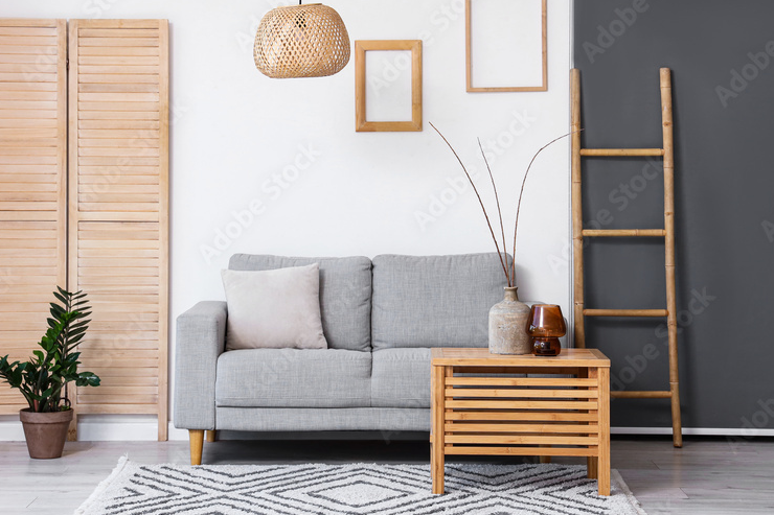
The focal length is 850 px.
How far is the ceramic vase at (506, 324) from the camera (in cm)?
319.1
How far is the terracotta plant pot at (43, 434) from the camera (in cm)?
363.3
